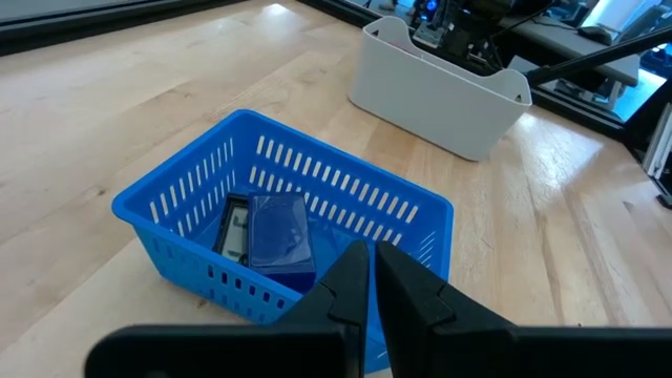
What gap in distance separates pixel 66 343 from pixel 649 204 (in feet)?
2.121

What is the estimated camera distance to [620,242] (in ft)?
1.219

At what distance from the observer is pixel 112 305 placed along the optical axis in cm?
17.6

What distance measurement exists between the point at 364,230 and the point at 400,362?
0.575 ft

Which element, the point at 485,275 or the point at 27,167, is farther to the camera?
the point at 485,275

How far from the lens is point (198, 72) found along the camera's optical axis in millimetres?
367

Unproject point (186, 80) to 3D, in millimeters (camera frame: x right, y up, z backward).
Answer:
(-158, 116, -350)

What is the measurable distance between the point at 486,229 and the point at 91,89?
0.376 metres

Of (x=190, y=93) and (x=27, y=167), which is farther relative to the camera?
(x=190, y=93)

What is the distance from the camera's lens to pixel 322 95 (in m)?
0.415

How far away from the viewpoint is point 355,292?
7.0cm

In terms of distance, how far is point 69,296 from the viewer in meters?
0.173

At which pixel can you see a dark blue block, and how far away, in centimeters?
(280, 228), 20.0 centimeters

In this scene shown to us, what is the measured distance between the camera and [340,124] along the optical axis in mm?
376

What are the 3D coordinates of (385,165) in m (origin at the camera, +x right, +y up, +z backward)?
(0.047, 0.027, -0.343)

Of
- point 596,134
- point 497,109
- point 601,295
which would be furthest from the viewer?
point 596,134

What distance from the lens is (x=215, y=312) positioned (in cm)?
18.9
